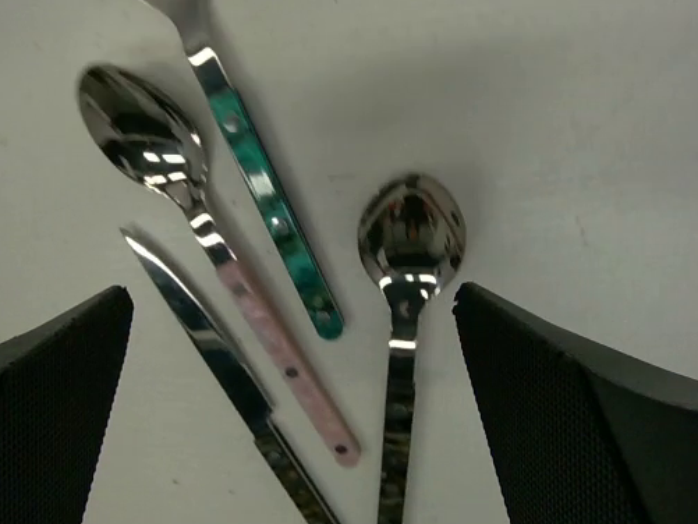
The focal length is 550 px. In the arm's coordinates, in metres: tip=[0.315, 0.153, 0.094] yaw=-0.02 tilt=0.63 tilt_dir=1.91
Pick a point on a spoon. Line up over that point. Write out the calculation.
Spoon: pixel (410, 234)
Going straight down, the gripper lands at: (347, 204)
Gap right in the image ≈ 0.027 m
Gap up in the image ≈ -0.001 m
Image right, in the arm's axes = (cos(yaw), sin(yaw)) = (cos(-0.02), sin(-0.02)) = (1.000, -0.020)
Image up, in the arm's axes = (-sin(yaw), cos(yaw)) = (0.020, 1.000)
Move = gap right × image right + gap up × image up = 0.027 × (1.000, -0.020) + (-0.001) × (0.020, 1.000) = (0.027, -0.002) m
Target = tip + move = (0.315, 0.153) + (0.027, -0.002) = (0.342, 0.151) m
Length of the move = √(0.027² + (-0.002)²) = 0.027 m
Already lined up (within 0.02 m)? 0.027 ≥ 0.02, so no
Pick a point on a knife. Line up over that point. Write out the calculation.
Knife: pixel (222, 353)
Going straight down, the gripper lands at: (347, 204)
Gap right in the image ≈ -0.058 m
Gap up in the image ≈ -0.076 m
Image right, in the arm's axes = (cos(yaw), sin(yaw)) = (cos(-0.02), sin(-0.02)) = (1.000, -0.020)
Image up, in the arm's axes = (-sin(yaw), cos(yaw)) = (0.020, 1.000)
Move = gap right × image right + gap up × image up = -0.058 × (1.000, -0.020) + (-0.076) × (0.020, 1.000) = (-0.060, -0.075) m
Target = tip + move = (0.315, 0.153) + (-0.060, -0.075) = (0.255, 0.078) m
Length of the move = √((-0.060)² + (-0.075)²) = 0.096 m
Already lined up (within 0.02 m)? 0.096 ≥ 0.02, so no
